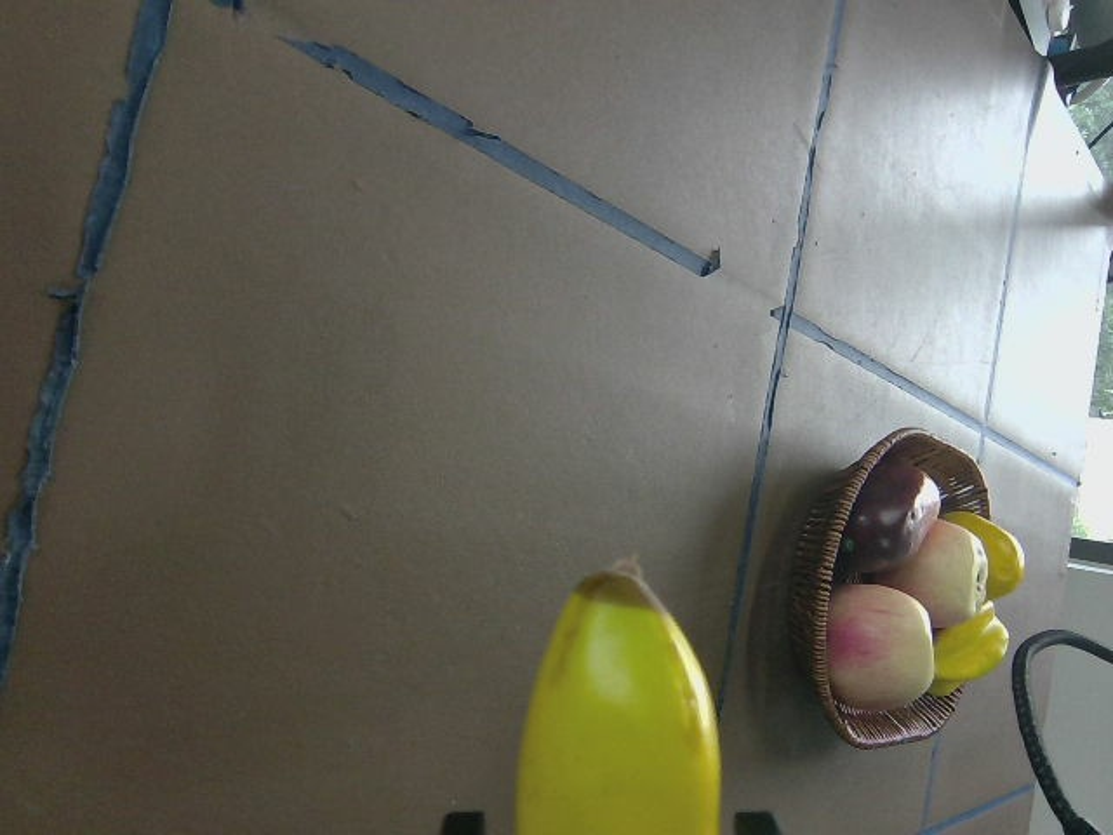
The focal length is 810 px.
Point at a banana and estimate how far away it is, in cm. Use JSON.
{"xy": [619, 740], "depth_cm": 12.9}
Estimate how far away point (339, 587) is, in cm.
31.1
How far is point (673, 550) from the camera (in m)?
0.46
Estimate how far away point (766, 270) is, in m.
0.50
